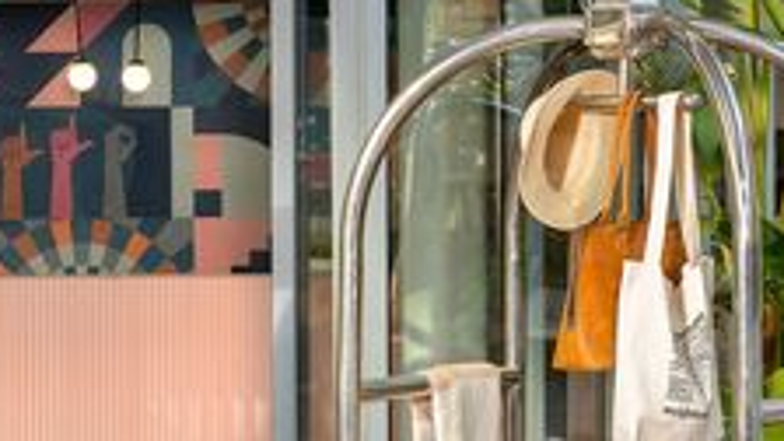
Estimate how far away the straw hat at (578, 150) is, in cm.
461.3
